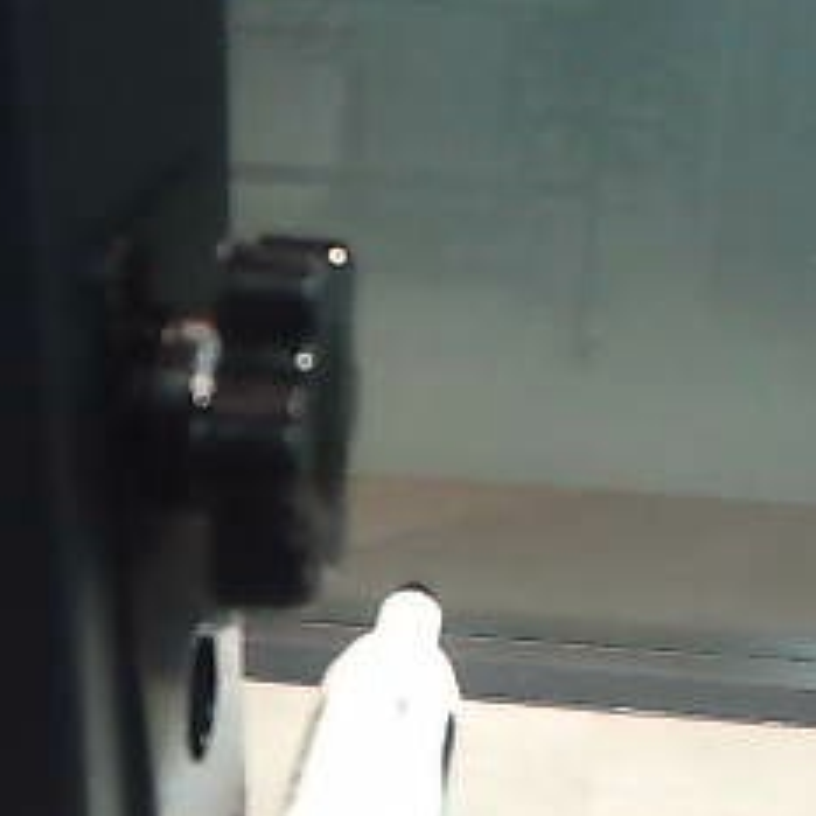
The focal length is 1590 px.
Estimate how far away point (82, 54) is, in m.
0.08
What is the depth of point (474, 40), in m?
1.50
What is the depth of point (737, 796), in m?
1.75
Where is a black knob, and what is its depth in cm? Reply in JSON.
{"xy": [250, 397], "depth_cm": 8.7}
